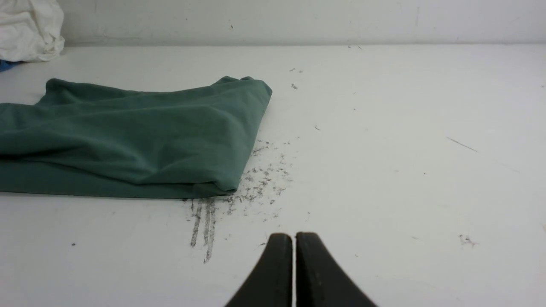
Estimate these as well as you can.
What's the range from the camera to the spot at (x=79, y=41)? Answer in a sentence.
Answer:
The spot at (x=79, y=41) sits 790 mm from the camera.
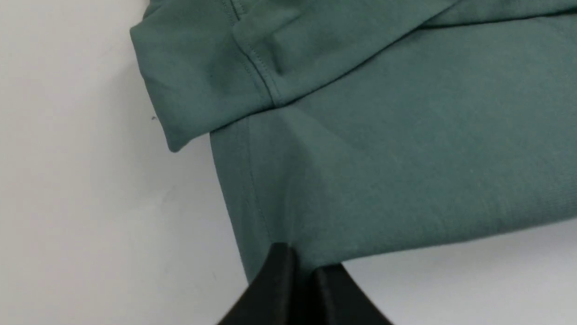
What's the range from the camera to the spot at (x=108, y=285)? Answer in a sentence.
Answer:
The spot at (x=108, y=285) sits 277 mm from the camera.
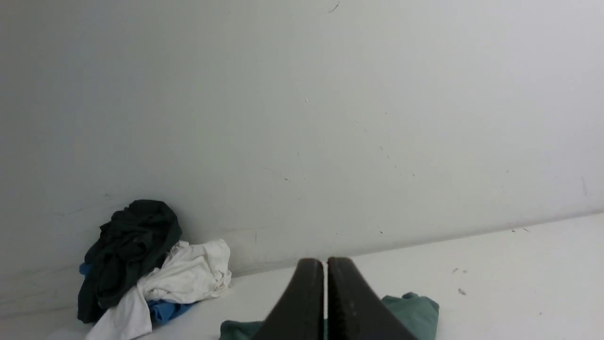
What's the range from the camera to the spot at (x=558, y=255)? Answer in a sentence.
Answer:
The spot at (x=558, y=255) sits 625 mm from the camera.
